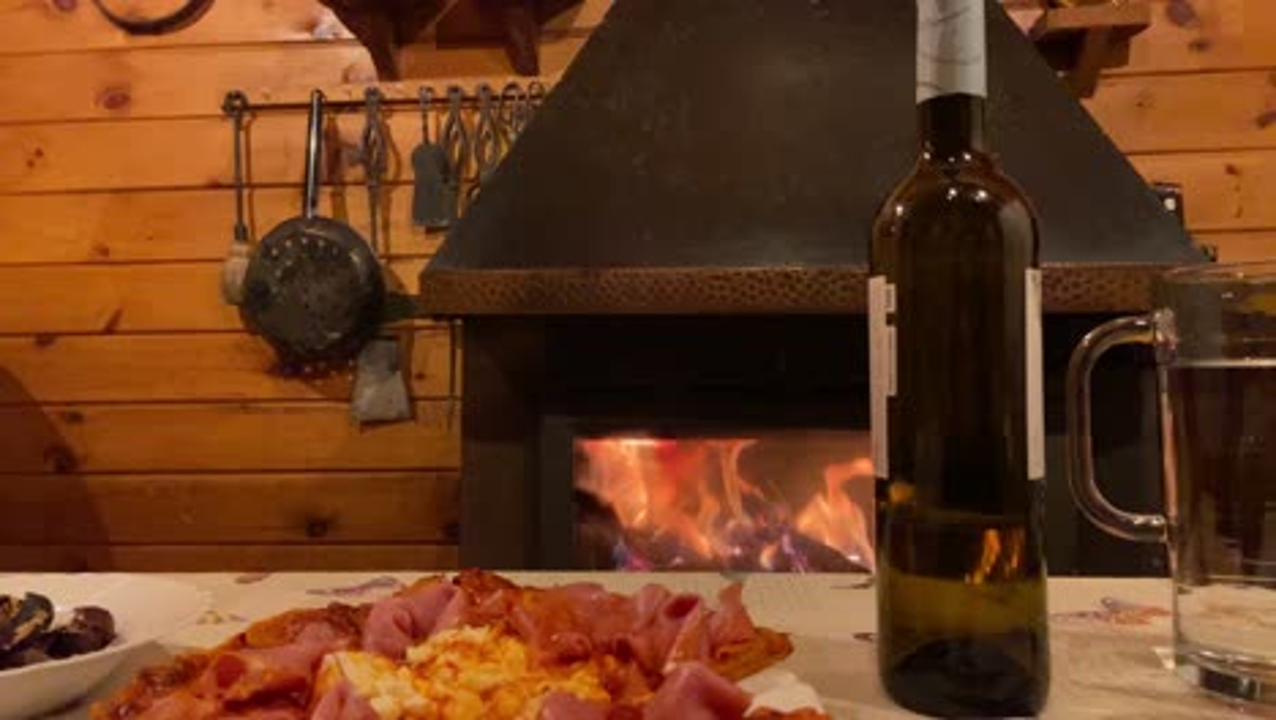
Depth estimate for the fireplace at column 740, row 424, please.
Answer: 2.565 m.
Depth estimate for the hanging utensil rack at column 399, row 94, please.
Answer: 3.135 m.
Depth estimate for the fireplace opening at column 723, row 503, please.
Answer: 2.632 m.
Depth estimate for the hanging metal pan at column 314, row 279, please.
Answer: 3.053 m.
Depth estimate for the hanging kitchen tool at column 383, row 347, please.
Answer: 3.117 m.
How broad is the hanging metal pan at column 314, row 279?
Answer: 0.249 m.
